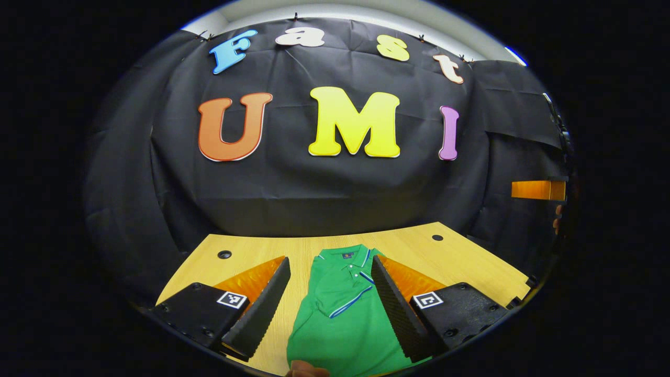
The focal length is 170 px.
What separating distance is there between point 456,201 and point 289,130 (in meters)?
0.856

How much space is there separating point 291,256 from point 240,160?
0.403 meters

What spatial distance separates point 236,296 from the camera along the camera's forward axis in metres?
0.062

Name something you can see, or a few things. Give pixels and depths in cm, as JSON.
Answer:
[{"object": "green shirt", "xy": [343, 314], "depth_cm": 25.7}, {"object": "wooden bench", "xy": [461, 262], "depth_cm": 38.2}]

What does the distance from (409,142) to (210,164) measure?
763mm

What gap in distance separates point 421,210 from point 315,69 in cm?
80.2

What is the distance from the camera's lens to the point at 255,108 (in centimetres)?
48.3

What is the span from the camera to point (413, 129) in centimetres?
56.3

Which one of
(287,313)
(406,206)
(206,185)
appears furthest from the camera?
(406,206)

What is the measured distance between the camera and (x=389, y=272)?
108mm

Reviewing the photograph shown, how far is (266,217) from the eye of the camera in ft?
1.882

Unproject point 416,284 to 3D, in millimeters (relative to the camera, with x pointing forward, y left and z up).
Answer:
(85, -55, -69)

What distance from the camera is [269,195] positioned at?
55.1cm

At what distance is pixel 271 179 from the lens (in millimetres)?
540

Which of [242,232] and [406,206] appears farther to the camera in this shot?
[406,206]

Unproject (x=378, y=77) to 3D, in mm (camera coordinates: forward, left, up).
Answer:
(509, -180, 528)

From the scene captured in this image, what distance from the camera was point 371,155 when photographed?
56.7cm

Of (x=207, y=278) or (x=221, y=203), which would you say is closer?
(x=207, y=278)
